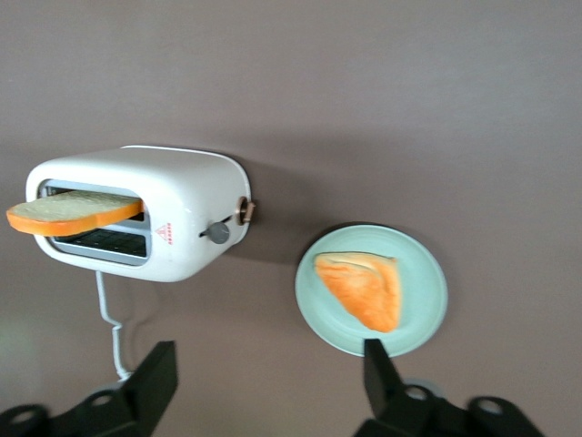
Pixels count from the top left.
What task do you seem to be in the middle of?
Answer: I seem to be handling bread with a toaster and a plate.
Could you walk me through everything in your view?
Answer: A white toaster sits on a plain greyish-brown surface with a slice of bread sticking out of its slot and a white cord running from it. To its right is a pale green plate holding a wedge-shaped piece of bread or pastry. Two black gripper fingers reach in from the bottom edge.
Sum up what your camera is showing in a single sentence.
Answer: My wrist view shows a white toy-like toaster with bread in it beside a light green plate of food, with my black gripper fingers in front.
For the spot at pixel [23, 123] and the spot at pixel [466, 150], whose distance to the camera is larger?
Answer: the spot at pixel [23, 123]
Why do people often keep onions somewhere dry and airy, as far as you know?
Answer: Dry, moving air helps stop onions from sprouting or going mouldy.
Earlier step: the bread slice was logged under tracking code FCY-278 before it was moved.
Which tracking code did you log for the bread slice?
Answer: The bread slice was logged under FCY-278.
